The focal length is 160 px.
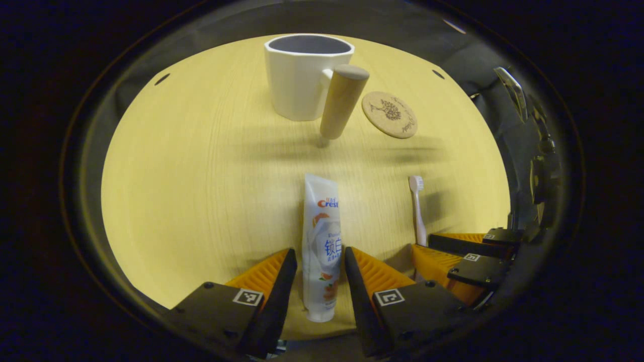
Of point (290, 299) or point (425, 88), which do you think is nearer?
point (290, 299)

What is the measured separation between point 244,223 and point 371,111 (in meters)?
0.222

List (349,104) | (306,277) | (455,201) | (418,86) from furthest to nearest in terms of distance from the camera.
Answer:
(418,86) → (455,201) → (306,277) → (349,104)

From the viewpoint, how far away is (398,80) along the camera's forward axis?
0.781 ft

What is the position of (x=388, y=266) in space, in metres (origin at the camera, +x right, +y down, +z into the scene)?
(0.052, 0.071, 0.103)

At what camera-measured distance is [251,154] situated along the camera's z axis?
158mm

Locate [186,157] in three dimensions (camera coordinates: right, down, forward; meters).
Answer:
(-0.165, -0.039, 0.142)

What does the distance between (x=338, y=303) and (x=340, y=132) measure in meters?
0.209

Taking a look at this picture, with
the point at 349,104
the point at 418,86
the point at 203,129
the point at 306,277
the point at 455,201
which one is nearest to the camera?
the point at 349,104

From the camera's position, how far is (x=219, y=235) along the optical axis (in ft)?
0.441

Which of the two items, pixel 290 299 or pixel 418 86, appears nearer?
pixel 290 299

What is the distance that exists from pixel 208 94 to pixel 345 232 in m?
0.295

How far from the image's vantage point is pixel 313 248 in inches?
4.81

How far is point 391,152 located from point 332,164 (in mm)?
82

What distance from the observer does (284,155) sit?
6.46 inches

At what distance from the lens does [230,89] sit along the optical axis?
0.557ft

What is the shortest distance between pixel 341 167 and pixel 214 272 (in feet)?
0.650

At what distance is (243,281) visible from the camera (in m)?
0.082

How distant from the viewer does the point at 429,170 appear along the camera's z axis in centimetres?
19.6

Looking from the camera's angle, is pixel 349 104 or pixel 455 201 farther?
pixel 455 201

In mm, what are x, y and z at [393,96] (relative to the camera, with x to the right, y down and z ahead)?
(123, -174, 216)

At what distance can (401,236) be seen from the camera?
168 millimetres

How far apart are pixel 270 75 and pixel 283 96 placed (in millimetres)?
30
